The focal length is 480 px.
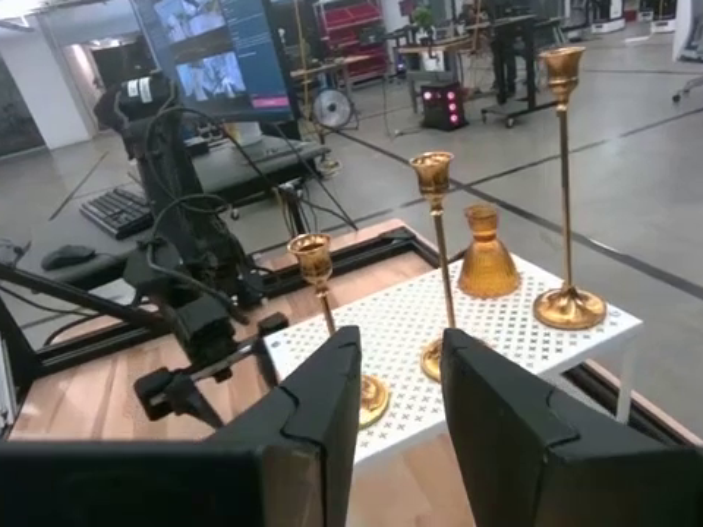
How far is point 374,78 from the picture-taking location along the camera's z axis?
6270mm

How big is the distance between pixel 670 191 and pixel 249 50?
2.893 metres

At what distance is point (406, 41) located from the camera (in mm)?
5856

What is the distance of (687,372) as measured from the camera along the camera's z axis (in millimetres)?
1673

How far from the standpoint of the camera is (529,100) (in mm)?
4980

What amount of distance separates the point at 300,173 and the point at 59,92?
562.8 cm

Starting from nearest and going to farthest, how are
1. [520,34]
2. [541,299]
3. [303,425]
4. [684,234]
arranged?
[303,425]
[541,299]
[684,234]
[520,34]

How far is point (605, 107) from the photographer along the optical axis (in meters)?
4.700

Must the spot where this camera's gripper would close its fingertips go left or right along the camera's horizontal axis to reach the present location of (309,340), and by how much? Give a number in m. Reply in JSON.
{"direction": "left", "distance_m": 0.058}

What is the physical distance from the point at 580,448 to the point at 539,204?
333.3 cm

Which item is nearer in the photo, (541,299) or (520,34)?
(541,299)

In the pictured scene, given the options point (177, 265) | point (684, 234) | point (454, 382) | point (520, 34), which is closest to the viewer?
point (454, 382)

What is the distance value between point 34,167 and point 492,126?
5307 millimetres

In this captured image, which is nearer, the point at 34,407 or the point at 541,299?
the point at 541,299

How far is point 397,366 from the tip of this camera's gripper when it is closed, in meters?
0.353

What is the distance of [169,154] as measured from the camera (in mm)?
636

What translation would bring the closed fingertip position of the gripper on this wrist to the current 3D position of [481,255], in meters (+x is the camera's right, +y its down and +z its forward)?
(0.133, -0.028, 0.419)

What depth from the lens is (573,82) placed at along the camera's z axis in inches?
15.04

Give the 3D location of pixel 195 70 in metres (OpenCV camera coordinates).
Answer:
(-0.426, -0.526, 1.300)

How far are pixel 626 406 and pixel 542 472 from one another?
0.520 metres

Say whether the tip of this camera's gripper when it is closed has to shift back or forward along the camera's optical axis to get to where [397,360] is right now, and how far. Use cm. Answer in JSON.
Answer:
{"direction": "forward", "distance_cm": 35.1}

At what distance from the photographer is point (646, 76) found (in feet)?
17.365

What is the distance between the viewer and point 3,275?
760mm

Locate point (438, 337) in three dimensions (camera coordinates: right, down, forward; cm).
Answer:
(8.6, 7.3, 46.9)

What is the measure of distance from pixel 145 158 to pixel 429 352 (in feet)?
1.473

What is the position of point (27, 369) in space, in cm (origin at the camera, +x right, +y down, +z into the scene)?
(-55.8, 18.3, 81.6)
